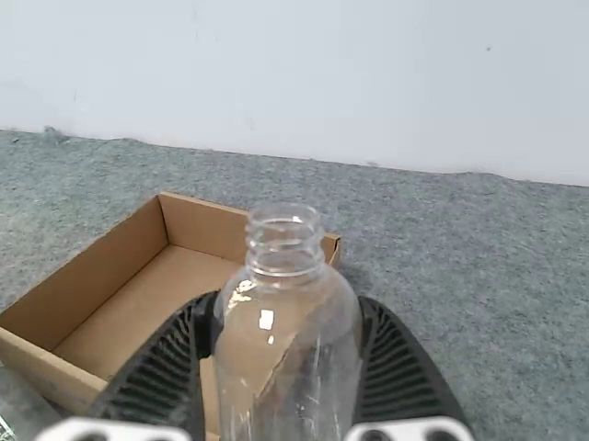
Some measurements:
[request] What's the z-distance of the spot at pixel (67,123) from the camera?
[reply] Looks like 0.537 meters.
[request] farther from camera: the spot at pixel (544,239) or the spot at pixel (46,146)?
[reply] The more distant is the spot at pixel (46,146).
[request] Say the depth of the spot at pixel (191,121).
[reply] Approximately 0.492 meters.
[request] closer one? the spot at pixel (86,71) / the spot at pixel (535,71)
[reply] The spot at pixel (535,71) is nearer the lens.
